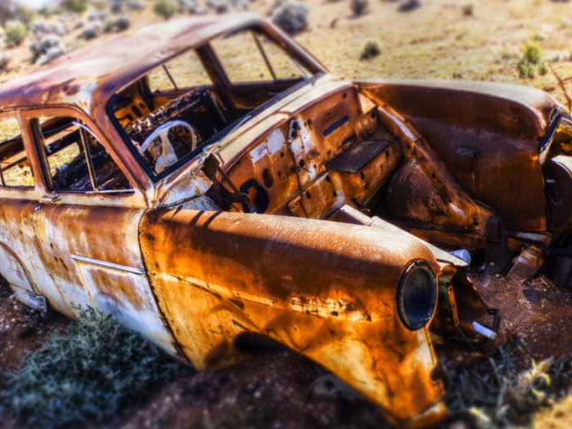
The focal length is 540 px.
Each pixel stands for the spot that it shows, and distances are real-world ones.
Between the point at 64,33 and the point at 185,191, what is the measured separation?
17026 mm

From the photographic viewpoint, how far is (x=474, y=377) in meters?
2.65

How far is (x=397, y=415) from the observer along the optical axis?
7.11 feet

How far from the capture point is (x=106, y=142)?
294cm

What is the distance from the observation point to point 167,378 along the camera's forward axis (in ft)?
9.43

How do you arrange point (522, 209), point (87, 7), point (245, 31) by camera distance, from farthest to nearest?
point (87, 7)
point (245, 31)
point (522, 209)

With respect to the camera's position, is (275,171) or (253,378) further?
(275,171)

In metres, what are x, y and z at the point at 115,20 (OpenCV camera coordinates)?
(-5.84, -6.63, 18.20)

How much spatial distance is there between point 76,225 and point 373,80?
7.98 feet

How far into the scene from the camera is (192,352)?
2834 mm

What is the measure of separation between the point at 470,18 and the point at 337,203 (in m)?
12.0

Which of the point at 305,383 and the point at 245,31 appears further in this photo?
the point at 245,31

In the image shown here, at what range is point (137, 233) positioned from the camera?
2.76 m

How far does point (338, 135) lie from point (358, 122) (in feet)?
0.88

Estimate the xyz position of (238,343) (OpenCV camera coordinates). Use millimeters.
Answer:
(-258, 699, 2893)

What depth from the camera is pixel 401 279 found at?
7.06 ft

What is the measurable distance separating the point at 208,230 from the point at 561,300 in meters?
2.28

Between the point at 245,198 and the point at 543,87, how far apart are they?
19.3 feet

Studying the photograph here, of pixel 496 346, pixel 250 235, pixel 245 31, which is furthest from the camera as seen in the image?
pixel 245 31

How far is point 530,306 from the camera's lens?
3291mm

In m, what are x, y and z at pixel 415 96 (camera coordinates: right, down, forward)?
(0.95, -0.86, 3.94)

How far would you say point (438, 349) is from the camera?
9.44 feet
